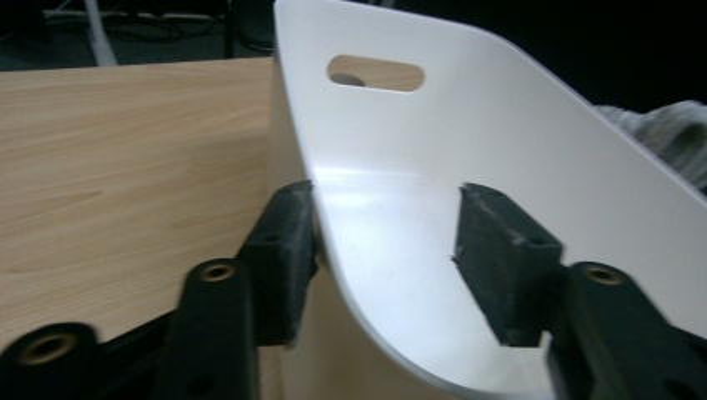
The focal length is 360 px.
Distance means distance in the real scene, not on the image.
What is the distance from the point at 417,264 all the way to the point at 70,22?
1994 mm

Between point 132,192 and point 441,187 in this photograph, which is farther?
point 441,187

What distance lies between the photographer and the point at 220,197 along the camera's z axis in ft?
0.970

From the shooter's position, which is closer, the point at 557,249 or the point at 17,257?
the point at 557,249

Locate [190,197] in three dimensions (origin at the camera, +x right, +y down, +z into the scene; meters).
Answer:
(-0.130, -0.002, 0.288)

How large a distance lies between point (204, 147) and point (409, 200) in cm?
19.5

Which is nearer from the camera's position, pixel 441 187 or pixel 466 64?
pixel 466 64

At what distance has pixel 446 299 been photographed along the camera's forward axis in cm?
26.1

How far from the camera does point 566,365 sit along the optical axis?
67mm

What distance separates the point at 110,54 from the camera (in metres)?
1.485

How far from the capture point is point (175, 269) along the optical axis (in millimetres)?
241

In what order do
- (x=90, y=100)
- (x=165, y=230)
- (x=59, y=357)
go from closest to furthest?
(x=59, y=357)
(x=165, y=230)
(x=90, y=100)

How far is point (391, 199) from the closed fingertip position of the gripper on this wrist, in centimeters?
21.3

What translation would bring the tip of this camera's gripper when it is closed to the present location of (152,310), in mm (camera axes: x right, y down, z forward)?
(-131, 59, 104)

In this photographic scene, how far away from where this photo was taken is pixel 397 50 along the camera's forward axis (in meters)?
0.284

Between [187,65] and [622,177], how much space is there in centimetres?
44.7

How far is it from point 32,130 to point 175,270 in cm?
19.4

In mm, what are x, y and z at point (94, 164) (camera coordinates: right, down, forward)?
(-209, -29, 290)

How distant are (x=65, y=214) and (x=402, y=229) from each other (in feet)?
0.815

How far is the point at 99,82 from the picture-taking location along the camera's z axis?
0.369 m

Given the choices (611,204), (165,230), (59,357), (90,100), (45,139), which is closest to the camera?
(59,357)

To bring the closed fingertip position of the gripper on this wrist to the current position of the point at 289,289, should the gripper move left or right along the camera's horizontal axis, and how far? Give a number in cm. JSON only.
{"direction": "left", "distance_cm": 2.3}

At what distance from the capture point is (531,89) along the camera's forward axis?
0.270 metres

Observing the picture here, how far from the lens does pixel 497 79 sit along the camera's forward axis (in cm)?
29.0

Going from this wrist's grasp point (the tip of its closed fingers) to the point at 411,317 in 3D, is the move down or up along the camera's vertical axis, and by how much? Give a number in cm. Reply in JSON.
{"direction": "down", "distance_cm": 7.2}

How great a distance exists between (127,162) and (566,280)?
12.94 inches

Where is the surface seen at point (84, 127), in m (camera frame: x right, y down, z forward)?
(-0.239, -0.065, 0.318)
